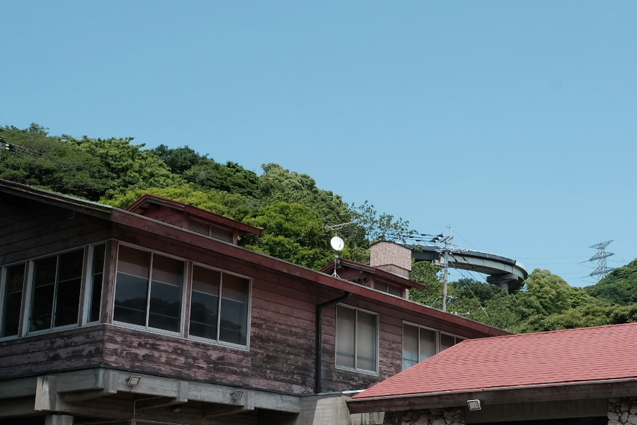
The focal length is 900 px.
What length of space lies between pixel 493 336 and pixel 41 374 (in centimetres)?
1234

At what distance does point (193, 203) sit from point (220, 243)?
84.3ft

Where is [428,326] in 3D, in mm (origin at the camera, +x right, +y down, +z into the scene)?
(2814, 2928, 22810)

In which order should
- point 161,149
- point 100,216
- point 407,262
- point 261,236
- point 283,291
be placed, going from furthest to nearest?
point 161,149
point 261,236
point 407,262
point 283,291
point 100,216

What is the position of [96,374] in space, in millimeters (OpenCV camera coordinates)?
(-3611, 2662, 14894)

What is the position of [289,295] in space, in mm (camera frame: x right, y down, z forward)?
(-599, 1767, 19150)

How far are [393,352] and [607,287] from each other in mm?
38213

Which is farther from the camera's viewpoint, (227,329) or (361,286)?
(361,286)

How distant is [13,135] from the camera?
47323 millimetres

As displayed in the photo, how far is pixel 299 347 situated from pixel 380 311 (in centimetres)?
293

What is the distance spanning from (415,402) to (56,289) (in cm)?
681

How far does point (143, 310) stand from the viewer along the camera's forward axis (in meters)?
16.2

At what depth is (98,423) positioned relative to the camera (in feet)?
54.8

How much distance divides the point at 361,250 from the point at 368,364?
28.1 meters

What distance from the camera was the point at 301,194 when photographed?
53090 millimetres

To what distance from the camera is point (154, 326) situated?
16.3 meters

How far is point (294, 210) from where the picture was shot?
1756 inches

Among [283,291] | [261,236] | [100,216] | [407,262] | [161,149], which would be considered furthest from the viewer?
[161,149]

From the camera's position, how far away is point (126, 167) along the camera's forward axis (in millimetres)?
47782

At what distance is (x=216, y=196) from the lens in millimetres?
44671

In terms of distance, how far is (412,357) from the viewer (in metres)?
22.3

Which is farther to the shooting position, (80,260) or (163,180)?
(163,180)
